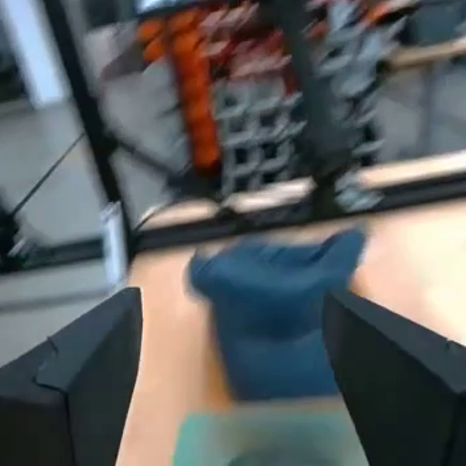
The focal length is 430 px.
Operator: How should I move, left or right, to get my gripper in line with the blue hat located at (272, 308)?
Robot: Right.
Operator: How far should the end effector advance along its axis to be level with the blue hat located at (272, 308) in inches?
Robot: Roughly 10.5in.
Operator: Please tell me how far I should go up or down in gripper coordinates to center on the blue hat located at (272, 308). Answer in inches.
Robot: Down by 6.3in.
